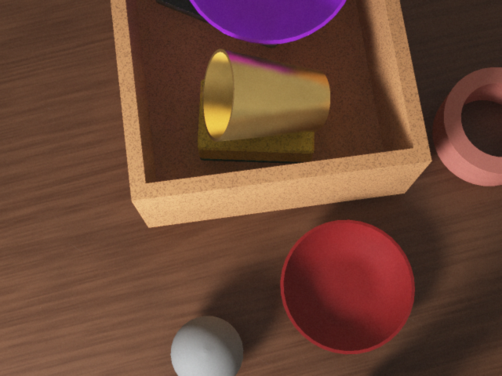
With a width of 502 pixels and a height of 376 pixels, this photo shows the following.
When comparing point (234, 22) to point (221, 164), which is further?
point (221, 164)

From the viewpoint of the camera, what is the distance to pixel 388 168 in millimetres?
679

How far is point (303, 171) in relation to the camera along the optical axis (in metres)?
0.671

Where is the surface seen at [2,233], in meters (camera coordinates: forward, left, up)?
(0.778, 0.247, -0.045)

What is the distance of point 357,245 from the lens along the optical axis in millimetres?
767

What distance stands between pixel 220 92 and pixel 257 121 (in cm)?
7.3

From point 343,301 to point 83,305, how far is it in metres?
0.253

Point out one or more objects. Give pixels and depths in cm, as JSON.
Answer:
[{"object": "ball", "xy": [207, 348], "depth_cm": 68.6}]

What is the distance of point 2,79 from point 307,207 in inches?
13.57

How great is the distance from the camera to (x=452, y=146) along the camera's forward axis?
755mm

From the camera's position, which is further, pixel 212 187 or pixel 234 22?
pixel 234 22

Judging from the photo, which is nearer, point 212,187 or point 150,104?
point 212,187

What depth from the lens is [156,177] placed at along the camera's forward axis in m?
0.789

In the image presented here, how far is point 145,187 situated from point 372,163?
0.644 ft

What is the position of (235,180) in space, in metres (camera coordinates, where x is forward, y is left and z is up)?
(0.668, 0.013, 0.006)

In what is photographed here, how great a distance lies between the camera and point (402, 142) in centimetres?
71.2

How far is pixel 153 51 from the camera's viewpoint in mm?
822

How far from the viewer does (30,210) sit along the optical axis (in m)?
0.784
